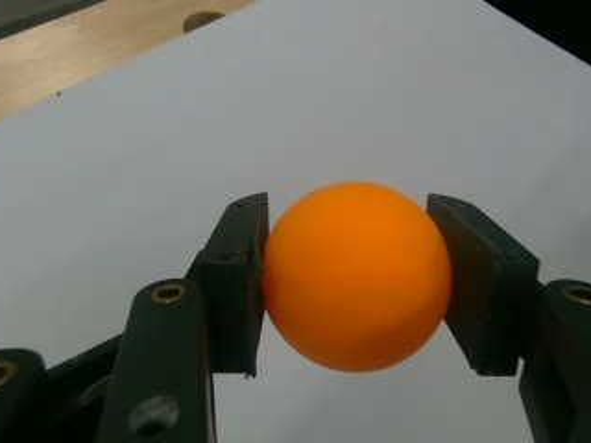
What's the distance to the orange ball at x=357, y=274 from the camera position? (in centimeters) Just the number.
7.8

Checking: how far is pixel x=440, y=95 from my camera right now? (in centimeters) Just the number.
33.8

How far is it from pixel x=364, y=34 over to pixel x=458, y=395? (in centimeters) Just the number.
30.8

